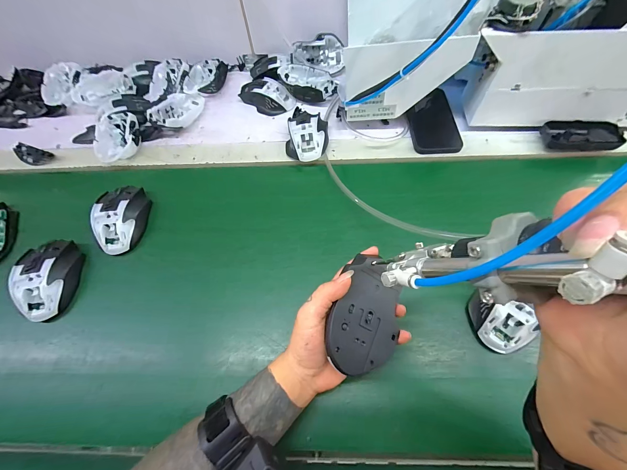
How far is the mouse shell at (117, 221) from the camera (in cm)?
42.1
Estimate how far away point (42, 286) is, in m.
0.37
